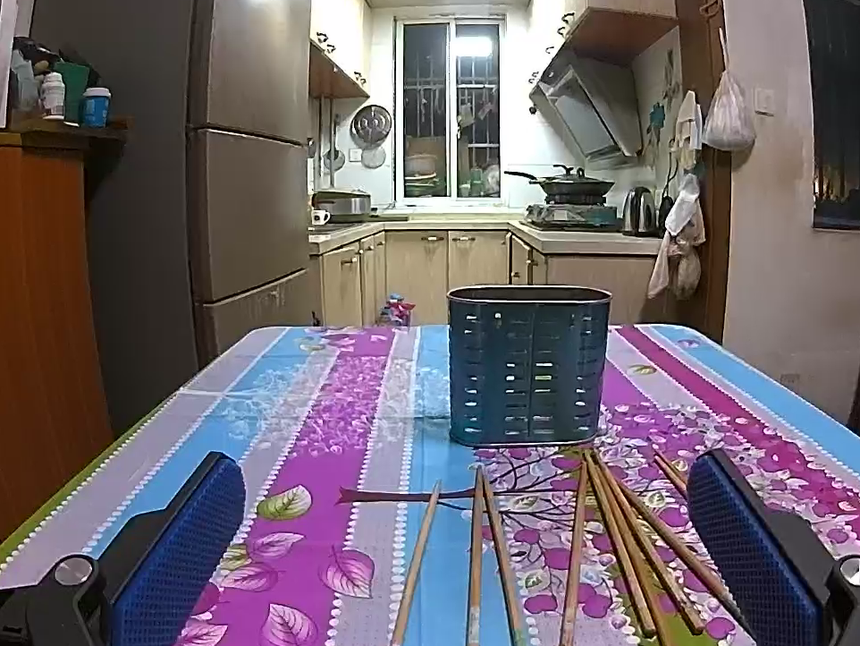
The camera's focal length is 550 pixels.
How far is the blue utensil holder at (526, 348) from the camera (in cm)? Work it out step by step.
True size ≈ 14.2 cm
Edges: (450, 366), (603, 364)
Apparent size = √((603 − 450)² + (366 − 364)²) = 153 px
Distance from the camera = focal length × true size / apparent size = 550 × 14.2 / 153 = 51.0 cm
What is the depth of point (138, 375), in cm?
105.2
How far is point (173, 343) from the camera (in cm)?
103.2
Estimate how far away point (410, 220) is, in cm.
341.6
